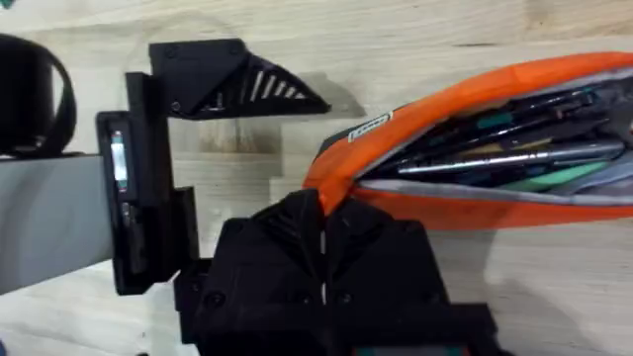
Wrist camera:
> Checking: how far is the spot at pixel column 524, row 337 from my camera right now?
11.1 in
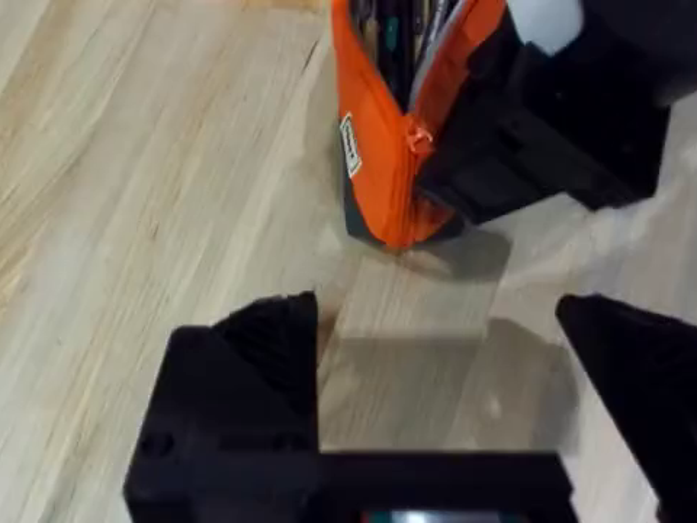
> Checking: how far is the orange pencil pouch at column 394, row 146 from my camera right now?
11.0 in
